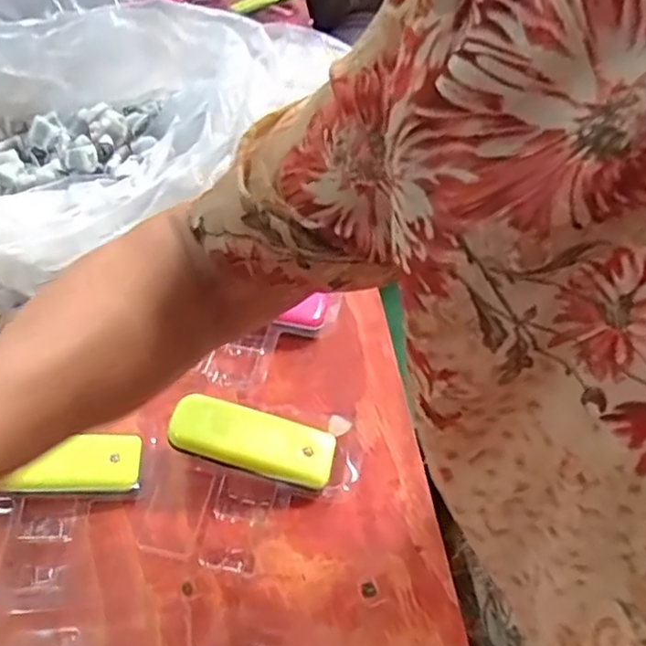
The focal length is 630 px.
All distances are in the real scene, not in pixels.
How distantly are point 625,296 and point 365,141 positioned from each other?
10.3 centimetres

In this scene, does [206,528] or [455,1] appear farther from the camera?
[206,528]

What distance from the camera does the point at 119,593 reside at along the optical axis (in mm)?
329

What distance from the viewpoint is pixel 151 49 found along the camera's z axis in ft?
2.25

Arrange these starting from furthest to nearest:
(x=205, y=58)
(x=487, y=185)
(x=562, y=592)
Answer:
(x=205, y=58) > (x=562, y=592) > (x=487, y=185)

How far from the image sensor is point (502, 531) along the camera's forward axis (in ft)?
0.94

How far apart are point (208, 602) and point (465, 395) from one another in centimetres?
18.8

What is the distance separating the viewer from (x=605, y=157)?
0.650ft

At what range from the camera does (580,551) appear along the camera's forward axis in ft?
0.85

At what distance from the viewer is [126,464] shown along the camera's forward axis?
0.37 metres

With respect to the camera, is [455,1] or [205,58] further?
[205,58]

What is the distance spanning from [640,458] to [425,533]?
0.16 m

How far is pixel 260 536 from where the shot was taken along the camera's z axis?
362 millimetres

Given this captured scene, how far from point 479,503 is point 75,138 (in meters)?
0.54

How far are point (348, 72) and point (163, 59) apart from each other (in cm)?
50.6

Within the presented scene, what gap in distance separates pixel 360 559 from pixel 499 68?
0.26 metres

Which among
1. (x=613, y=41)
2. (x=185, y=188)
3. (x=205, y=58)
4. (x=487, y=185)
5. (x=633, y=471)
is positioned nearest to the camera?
(x=613, y=41)

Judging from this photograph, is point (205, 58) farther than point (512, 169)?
Yes

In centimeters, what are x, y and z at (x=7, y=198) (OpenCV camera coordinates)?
(-27.6, -10.8, 52.7)

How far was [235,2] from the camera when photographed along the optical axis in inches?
40.50

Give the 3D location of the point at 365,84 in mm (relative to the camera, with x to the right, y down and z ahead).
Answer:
(13, -85, 246)

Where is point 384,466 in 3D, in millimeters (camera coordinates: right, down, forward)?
(37, 93, 405)

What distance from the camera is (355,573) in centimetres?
34.8
